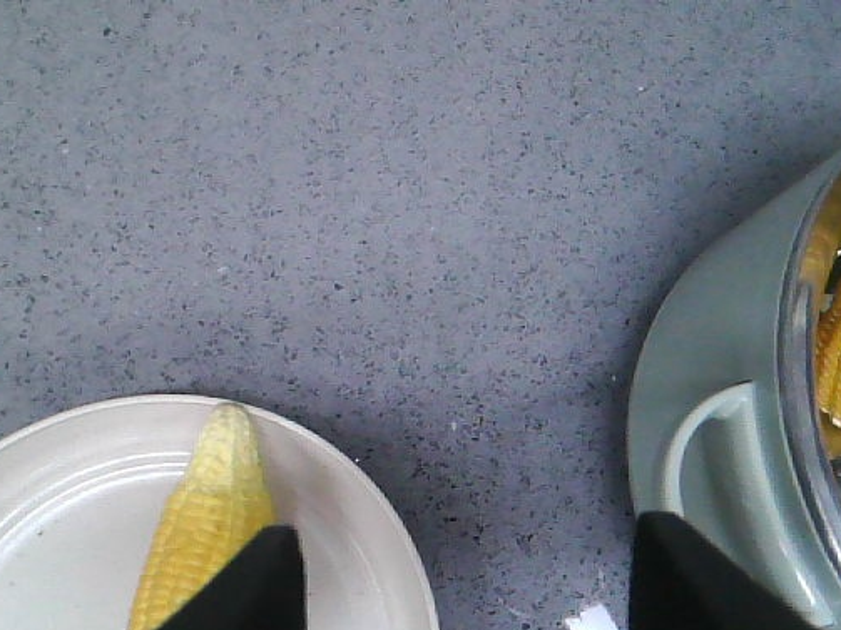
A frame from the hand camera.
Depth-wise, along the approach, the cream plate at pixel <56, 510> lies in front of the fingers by 17.3 cm.
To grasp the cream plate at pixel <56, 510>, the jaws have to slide left.
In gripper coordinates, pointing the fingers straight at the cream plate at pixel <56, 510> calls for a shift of 15.1 cm to the left and 9.3 cm down.
